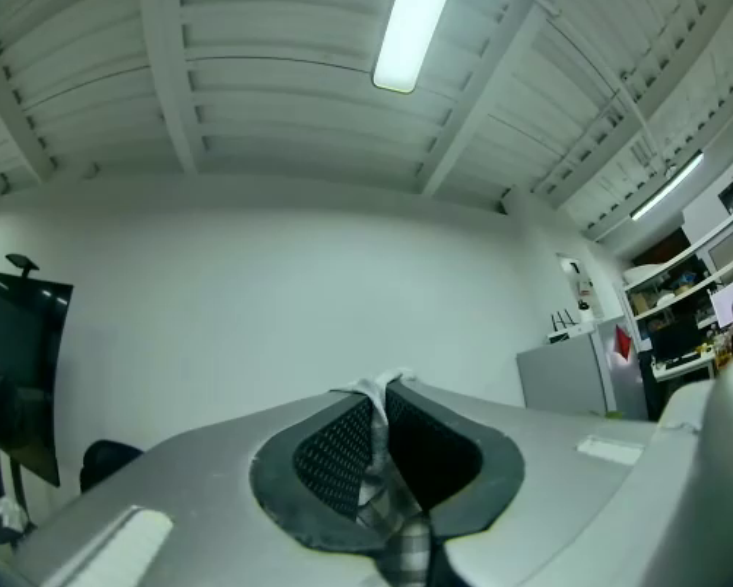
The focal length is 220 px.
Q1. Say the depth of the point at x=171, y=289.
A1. 855 mm

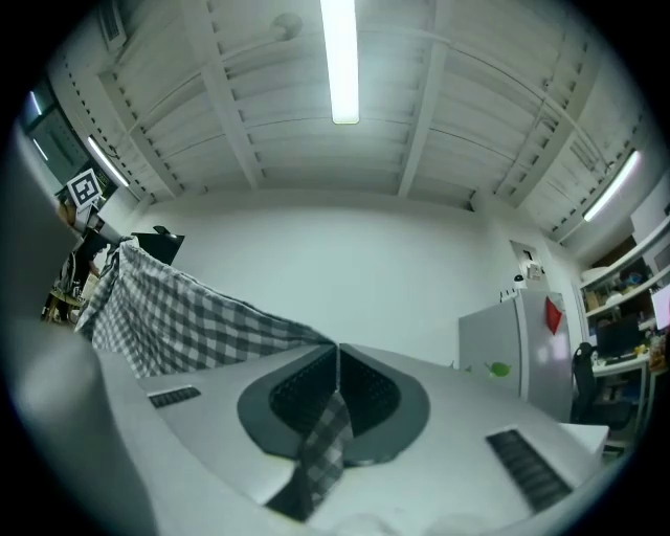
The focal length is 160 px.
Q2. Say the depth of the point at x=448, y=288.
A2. 1039 mm

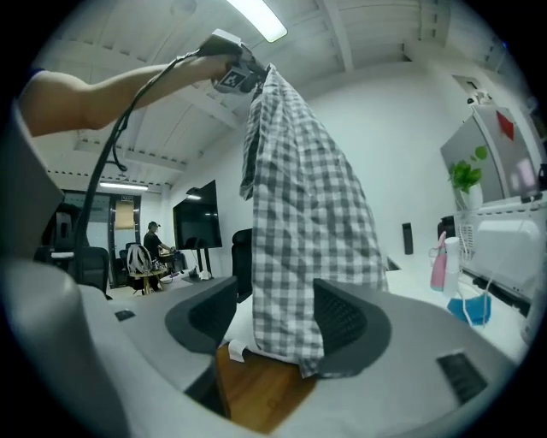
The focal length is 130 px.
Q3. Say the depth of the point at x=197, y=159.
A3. 2277 mm

